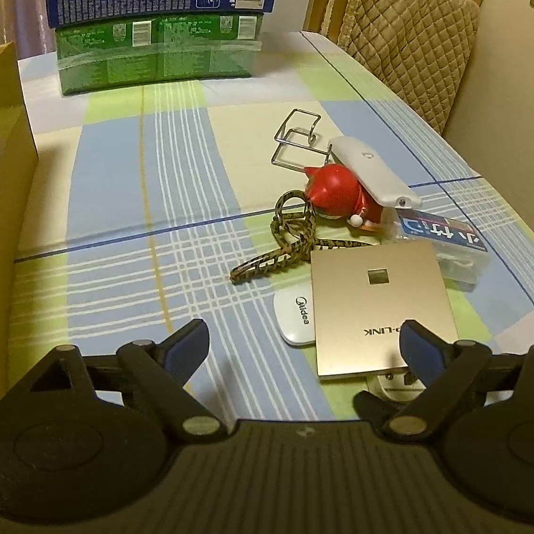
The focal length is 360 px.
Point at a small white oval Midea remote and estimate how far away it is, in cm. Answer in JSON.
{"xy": [293, 319], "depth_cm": 21.9}
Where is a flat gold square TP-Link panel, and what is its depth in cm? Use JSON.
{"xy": [382, 312], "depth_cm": 20.9}
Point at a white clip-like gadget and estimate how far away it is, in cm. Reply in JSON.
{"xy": [373, 171], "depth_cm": 28.9}
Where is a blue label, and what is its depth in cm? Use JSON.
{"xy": [440, 229], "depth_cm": 26.4}
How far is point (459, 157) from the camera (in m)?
0.429
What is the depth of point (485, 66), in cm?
79.3
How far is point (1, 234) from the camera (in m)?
0.183
